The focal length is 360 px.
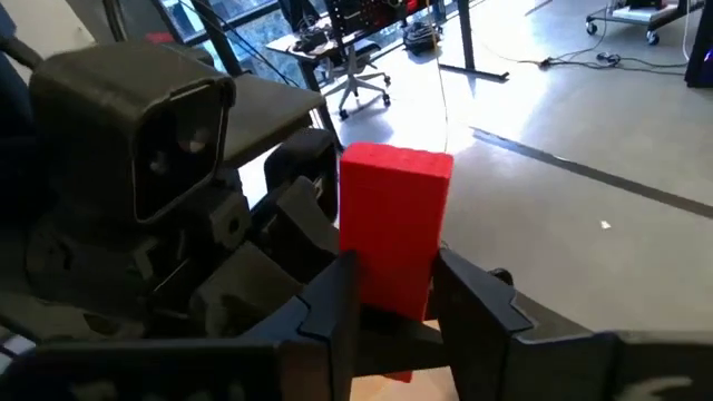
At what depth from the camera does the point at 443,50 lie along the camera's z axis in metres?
3.75

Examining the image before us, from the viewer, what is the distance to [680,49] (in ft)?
8.25

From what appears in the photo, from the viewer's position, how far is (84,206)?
119mm

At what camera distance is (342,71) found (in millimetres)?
3189

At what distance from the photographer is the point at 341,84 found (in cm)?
344.9

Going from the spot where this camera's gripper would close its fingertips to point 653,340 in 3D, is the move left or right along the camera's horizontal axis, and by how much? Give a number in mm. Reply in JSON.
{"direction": "right", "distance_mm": 18}

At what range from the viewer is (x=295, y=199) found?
0.15m

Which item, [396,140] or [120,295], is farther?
[396,140]

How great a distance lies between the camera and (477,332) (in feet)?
0.23

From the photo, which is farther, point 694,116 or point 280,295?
point 694,116

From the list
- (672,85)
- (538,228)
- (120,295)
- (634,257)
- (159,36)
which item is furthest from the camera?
(672,85)

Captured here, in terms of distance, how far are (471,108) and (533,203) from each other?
45.81 inches

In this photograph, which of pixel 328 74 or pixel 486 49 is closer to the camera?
pixel 328 74

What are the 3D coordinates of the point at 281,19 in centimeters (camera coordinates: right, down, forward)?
(-78.0, -173.9, 342.6)

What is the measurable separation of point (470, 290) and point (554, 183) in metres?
2.04

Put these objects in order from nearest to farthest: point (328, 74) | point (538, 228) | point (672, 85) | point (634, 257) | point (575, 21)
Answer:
point (634, 257) < point (538, 228) < point (672, 85) < point (328, 74) < point (575, 21)

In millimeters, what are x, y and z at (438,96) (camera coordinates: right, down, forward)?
(634, -888, 3039)

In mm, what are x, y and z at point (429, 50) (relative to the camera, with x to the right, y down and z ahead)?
(728, -1657, 3948)

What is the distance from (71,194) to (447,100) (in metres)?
3.02

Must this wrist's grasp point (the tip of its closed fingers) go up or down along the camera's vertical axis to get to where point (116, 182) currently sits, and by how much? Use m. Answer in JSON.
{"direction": "up", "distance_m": 0.024}

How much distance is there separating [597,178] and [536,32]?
2.33 m

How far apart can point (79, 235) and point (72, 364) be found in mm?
114

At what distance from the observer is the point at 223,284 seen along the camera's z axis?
0.11m

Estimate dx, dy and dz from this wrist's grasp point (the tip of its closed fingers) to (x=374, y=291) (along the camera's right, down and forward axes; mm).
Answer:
(-7, 9, 1)

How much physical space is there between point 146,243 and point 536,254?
1670 mm

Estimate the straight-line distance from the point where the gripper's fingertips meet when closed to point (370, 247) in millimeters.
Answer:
13

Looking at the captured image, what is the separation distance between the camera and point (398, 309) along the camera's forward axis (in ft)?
0.37
